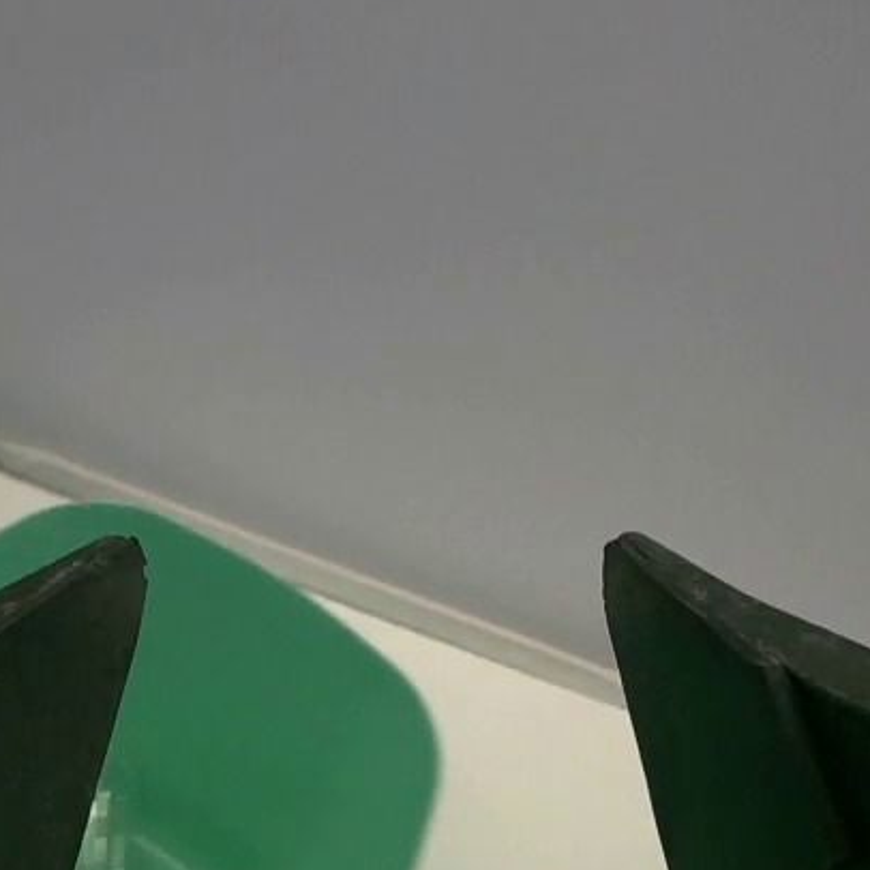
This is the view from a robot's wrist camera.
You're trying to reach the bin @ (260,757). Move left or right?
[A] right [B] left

B

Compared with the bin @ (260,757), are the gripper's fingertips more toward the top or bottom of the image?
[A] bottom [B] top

B

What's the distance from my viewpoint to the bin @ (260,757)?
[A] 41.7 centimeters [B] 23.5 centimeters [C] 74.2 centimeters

A

